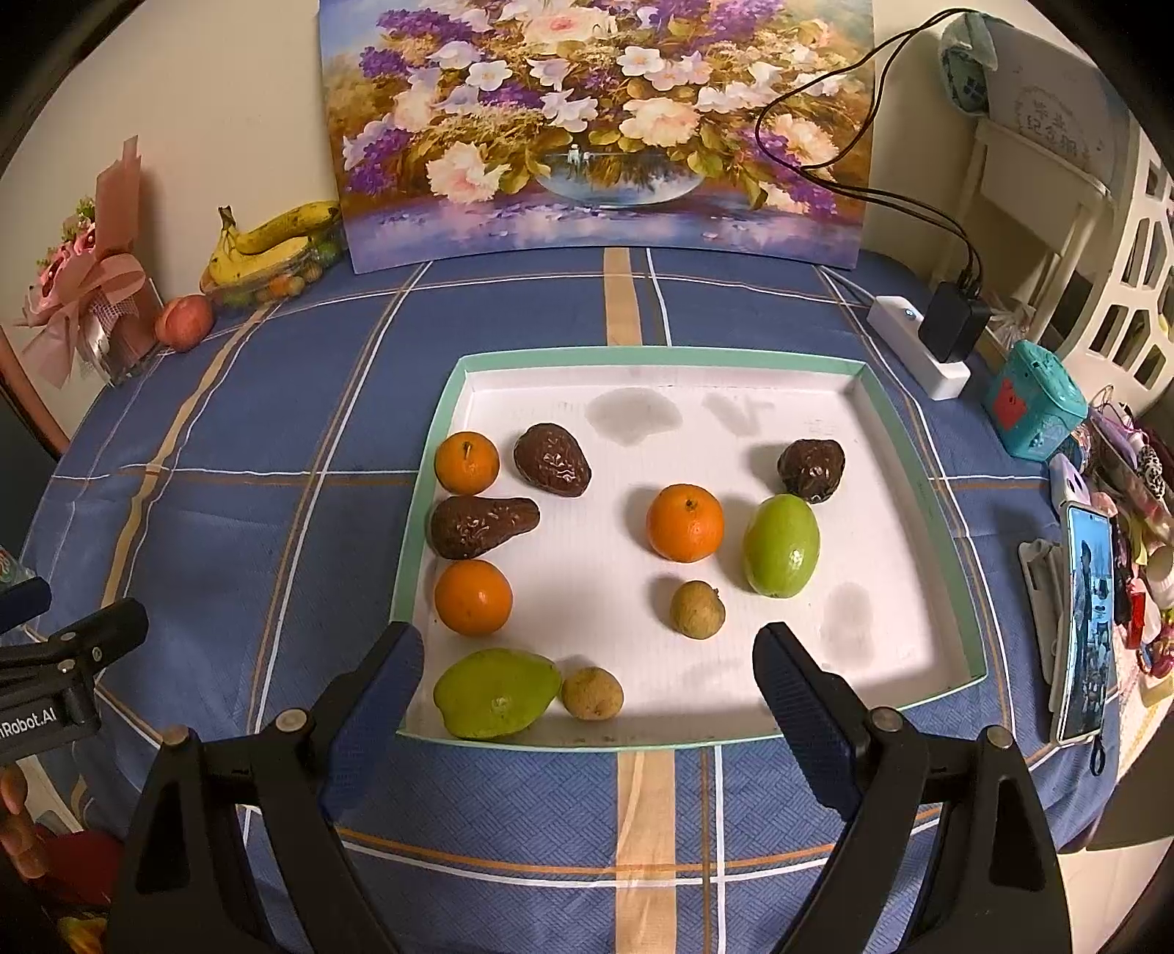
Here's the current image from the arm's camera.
Where along the depth axis is the power strip, counting from the camera? Measure in millimeters. 299 mm
Determine whether the tan fruit at (593, 692) is narrower than 45 mm. Write 1 for yes and 0 for no. 1
Okay, the tan fruit at (593, 692) versus the flower painting: which one's closer to the camera? The tan fruit
Straight-line distance, the power strip at (916, 350) to the flower painting at (602, 125)? Measure in millimeters. 361 mm
Depth of the green fruit at (496, 694) from the viewer? Measure in millimeters. 164 mm
